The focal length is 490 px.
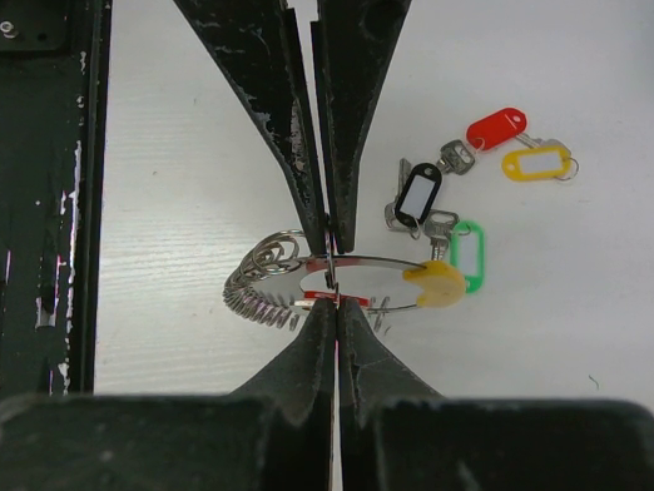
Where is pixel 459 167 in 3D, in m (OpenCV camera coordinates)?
(0.091, -0.053, 0.332)

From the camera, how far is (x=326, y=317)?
0.404 ft

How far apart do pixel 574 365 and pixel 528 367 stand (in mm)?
31

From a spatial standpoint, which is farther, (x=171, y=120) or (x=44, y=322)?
(x=171, y=120)

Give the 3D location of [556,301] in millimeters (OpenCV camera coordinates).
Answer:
(150, 36, 313)

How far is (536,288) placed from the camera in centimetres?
31.4

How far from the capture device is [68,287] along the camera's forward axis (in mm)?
302

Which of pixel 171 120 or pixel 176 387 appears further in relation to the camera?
pixel 171 120

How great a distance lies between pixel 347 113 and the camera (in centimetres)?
10.9

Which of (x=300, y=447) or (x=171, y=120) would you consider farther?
(x=171, y=120)

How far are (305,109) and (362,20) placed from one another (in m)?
0.025

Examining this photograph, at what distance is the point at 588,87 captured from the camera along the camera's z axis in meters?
0.357

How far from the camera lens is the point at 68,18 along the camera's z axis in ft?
1.128

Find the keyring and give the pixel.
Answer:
(435, 286)

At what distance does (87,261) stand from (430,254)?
0.711ft

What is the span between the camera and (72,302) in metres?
0.300

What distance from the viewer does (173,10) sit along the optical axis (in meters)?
0.361

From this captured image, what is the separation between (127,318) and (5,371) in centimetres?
7.2
